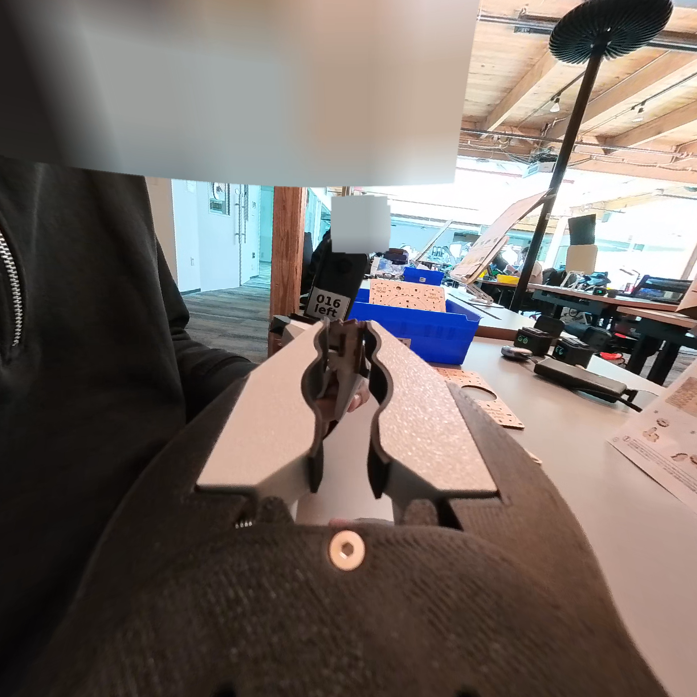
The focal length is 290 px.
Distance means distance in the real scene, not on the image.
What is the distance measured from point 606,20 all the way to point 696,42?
9.447 ft

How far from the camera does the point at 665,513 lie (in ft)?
0.877

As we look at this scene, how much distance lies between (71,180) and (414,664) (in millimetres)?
294

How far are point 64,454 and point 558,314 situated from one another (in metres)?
3.740

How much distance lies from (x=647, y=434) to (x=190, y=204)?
4779mm

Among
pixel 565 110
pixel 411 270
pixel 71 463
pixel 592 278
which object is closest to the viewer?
pixel 71 463

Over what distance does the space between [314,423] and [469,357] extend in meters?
0.623

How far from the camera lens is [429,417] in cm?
8.1

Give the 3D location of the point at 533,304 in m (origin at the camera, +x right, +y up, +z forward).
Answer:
(2.183, 0.520, 3.445)

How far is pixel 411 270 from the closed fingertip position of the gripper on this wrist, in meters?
2.118

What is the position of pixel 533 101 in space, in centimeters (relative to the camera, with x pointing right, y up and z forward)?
(283.9, 379.4, 449.8)

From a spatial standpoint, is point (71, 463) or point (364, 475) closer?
point (71, 463)

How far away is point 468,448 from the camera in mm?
72

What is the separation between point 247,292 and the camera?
4805 millimetres

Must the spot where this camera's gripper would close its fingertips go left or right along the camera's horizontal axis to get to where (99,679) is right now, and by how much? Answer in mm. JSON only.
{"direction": "left", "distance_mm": 32}

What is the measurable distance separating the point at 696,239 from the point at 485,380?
23.430ft

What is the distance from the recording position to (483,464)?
0.069 meters

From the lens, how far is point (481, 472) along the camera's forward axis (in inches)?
2.63

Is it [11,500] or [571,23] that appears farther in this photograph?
[571,23]

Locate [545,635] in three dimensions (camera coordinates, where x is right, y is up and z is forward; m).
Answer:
(0.028, -0.040, 0.041)

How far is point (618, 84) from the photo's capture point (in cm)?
396.8

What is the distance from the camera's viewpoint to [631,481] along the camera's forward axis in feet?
1.002

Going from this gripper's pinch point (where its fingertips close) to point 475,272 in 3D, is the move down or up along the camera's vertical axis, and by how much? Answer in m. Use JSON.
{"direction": "up", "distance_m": 0.302}

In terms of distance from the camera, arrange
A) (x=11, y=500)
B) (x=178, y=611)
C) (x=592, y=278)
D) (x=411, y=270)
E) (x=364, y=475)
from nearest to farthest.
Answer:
(x=178, y=611), (x=11, y=500), (x=364, y=475), (x=411, y=270), (x=592, y=278)

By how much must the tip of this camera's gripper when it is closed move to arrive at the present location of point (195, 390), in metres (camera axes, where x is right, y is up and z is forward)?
(-0.163, -0.059, 0.158)

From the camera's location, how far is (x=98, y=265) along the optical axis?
21.2 cm

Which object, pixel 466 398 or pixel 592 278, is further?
pixel 592 278
